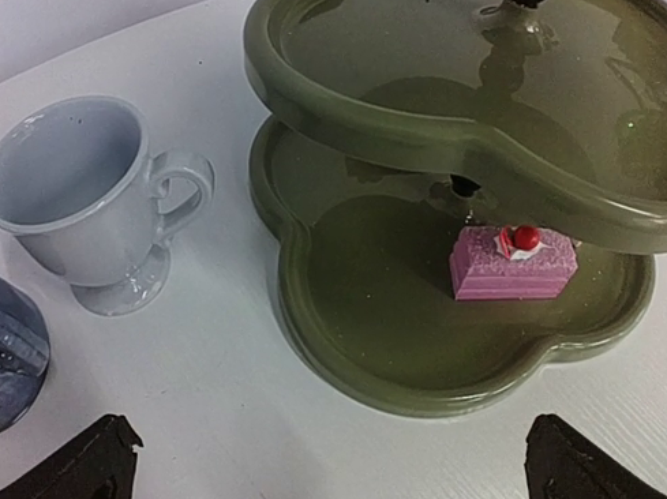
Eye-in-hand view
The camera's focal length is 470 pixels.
If the camera image were accidentally flipped horizontally twice, which side of the gripper would the red cherry at <527, 243> be on, left or right?
=> Right.
Would the pink cake at <490, 267> be on the left or right hand side of a person looking over the camera's shoulder?
=> Right.
Hand placement for shoving the top tier at <574, 107> toward the gripper: right or left side of it, from the camera's view?
=> Right.
